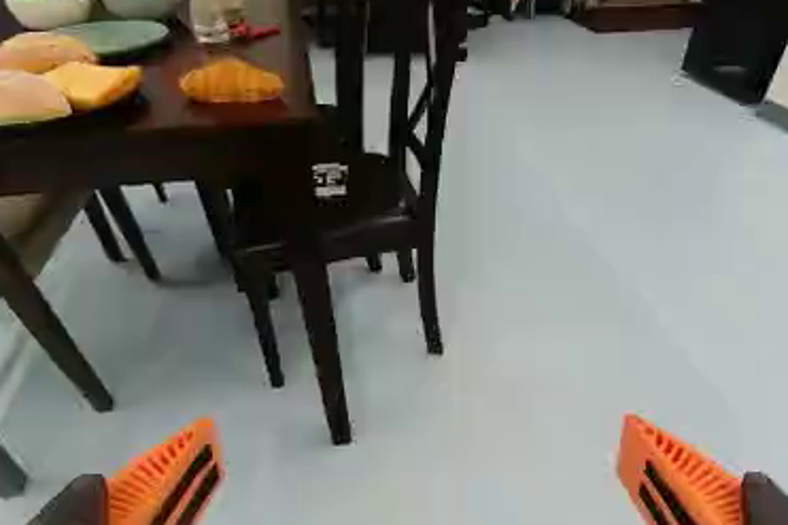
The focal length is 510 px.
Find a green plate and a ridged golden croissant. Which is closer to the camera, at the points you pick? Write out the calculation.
Green plate: at (109, 41), depth: about 91.1 cm
Ridged golden croissant: at (226, 79), depth: about 67.7 cm
Comparison: 67.7 < 91.1
Closer to the camera: ridged golden croissant
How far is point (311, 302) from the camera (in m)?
0.882
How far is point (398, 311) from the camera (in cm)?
144.6
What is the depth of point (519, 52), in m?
3.517
